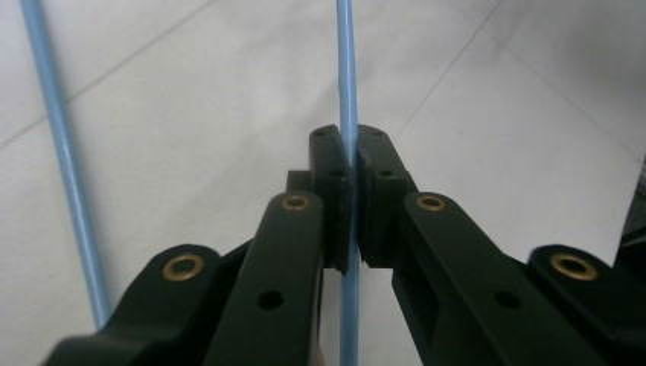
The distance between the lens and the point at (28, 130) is 102 millimetres.
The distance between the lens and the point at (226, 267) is 66 millimetres.
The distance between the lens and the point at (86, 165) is 103 millimetres.
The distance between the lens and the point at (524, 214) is 140 millimetres.
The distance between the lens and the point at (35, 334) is 88 millimetres.
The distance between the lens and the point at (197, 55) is 124 millimetres.
